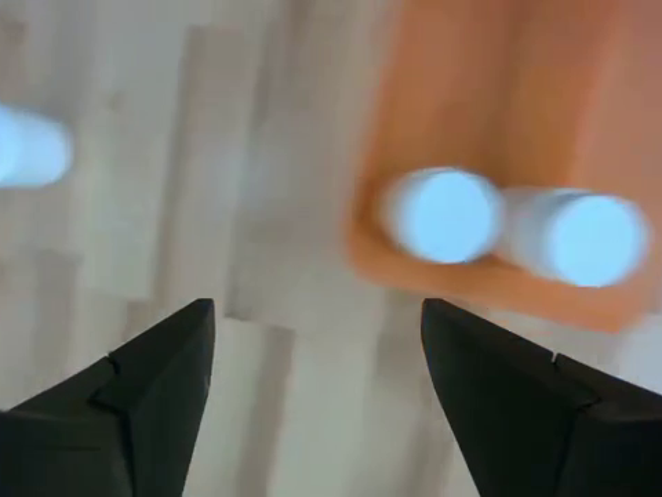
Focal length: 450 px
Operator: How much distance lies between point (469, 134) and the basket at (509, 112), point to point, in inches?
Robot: Around 0.9 in.
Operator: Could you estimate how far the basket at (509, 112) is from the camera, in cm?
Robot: Around 24.7 cm.
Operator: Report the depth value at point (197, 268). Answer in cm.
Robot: Around 25.3 cm.
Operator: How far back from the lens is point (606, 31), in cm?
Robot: Around 24.2 cm.
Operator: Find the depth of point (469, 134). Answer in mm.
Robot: Around 249 mm.
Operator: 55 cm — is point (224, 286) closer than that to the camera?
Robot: Yes.
